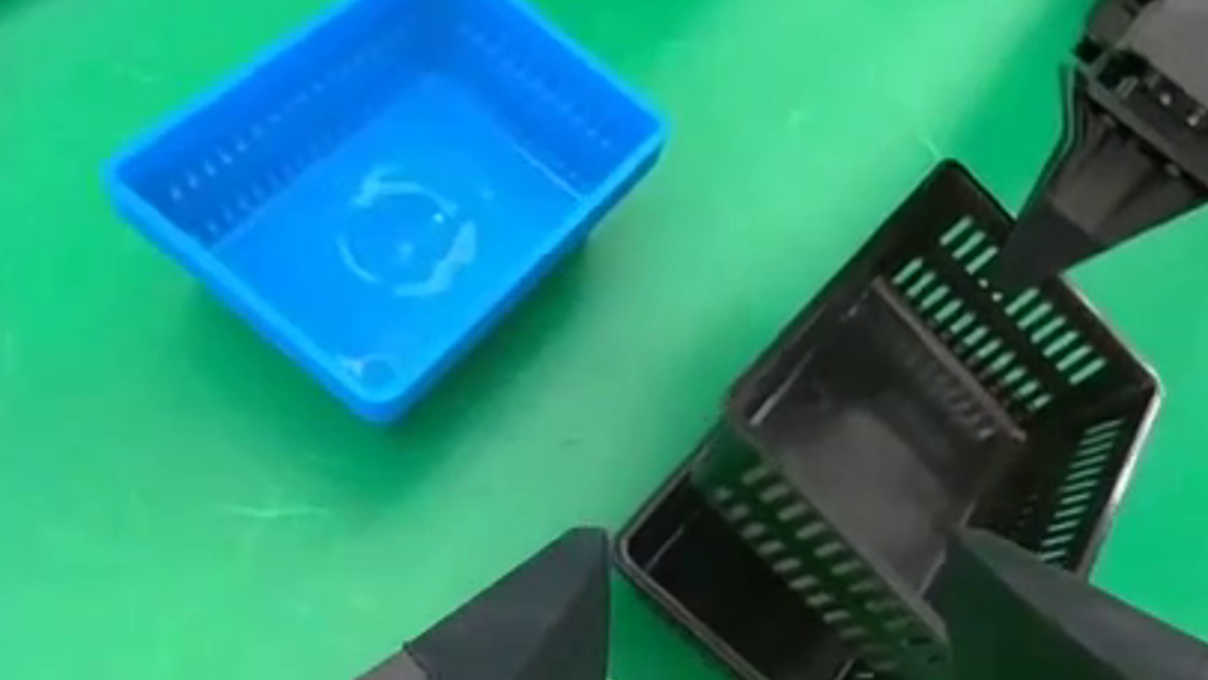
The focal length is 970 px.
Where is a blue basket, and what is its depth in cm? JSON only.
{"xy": [380, 180], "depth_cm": 37.3}
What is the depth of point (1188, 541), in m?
0.438
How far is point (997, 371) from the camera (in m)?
0.413
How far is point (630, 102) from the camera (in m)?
0.350
